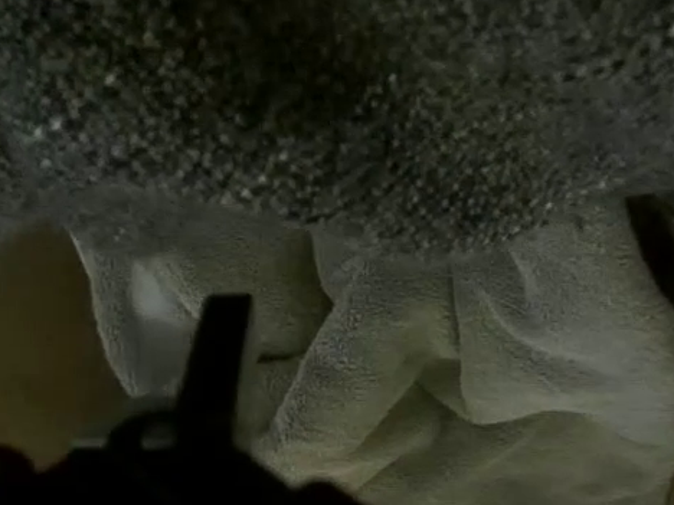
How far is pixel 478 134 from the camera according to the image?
0.606ft

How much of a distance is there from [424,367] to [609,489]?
0.369 feet

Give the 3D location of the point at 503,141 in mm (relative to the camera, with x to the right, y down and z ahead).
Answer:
(29, -20, 186)

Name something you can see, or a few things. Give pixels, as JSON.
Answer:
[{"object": "light cloth", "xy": [504, 369]}]

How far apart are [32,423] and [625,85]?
1.556ft

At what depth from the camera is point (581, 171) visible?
0.635 feet

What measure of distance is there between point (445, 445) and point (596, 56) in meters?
0.379

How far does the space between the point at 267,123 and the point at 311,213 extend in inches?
0.79

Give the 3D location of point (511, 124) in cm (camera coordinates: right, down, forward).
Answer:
(3.0, -2.2, 18.3)

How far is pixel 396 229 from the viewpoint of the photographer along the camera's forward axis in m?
0.193

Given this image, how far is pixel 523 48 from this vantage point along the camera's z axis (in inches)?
6.68

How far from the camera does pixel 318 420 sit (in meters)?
0.510

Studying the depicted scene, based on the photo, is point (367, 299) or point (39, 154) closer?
point (39, 154)

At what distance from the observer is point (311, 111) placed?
0.173 m

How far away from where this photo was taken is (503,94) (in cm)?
17.8

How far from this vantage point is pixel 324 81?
6.77 inches

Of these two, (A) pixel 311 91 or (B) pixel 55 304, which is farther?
(B) pixel 55 304
